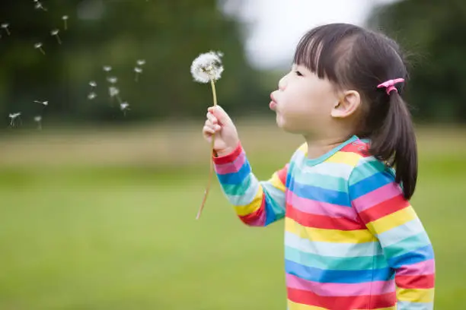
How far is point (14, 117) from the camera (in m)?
2.060
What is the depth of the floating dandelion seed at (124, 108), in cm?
211.3
